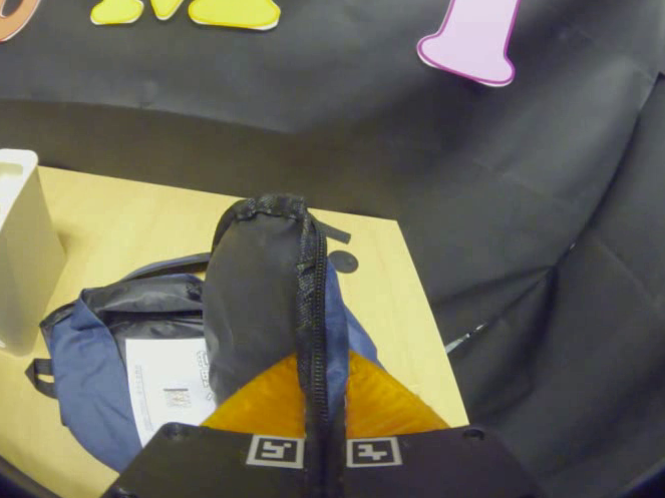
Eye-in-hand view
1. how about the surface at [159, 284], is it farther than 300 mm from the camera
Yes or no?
Yes.
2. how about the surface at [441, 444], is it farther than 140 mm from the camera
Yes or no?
No.
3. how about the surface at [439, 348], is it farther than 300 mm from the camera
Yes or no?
Yes.
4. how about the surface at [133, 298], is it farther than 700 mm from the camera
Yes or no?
No.
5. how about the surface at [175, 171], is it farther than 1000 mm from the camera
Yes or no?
No.
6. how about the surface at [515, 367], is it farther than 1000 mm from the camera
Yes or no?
No.
